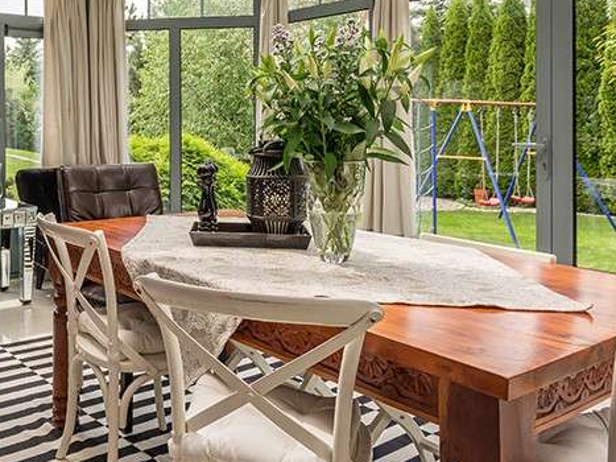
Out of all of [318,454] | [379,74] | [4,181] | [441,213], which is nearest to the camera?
[318,454]

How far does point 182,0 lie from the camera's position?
6032 mm

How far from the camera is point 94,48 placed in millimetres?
5951

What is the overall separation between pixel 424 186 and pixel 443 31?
0.99 meters

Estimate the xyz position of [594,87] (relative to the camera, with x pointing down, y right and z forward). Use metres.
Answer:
(-0.75, 1.50, 3.90)

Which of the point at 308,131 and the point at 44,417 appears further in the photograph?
the point at 44,417

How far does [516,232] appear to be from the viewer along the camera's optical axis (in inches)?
171

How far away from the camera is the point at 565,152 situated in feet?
13.2

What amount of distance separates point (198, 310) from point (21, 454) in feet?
5.29

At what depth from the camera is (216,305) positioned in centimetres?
150

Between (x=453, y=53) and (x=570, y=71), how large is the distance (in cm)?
82

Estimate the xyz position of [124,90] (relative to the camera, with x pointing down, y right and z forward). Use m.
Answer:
(-1.17, -1.52, 6.05)

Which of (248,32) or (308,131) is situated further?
(248,32)

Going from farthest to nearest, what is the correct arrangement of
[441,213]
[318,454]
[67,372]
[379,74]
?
[441,213]
[67,372]
[379,74]
[318,454]

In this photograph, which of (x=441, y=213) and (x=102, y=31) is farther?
(x=102, y=31)

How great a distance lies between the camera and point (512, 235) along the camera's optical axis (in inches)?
172

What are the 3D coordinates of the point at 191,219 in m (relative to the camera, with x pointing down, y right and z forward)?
(-0.05, -0.53, 3.32)

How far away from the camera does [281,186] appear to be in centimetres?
253

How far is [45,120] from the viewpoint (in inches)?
229

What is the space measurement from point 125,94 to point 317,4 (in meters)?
1.78

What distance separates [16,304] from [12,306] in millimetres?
75

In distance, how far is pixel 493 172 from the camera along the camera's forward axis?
4.40 metres

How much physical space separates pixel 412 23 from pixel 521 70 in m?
0.89
